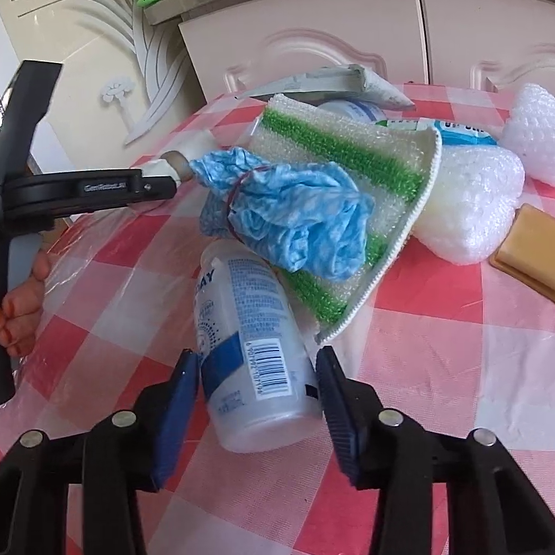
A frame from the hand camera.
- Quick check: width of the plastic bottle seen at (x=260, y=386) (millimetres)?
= 36
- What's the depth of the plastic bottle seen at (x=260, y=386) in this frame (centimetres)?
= 9.6
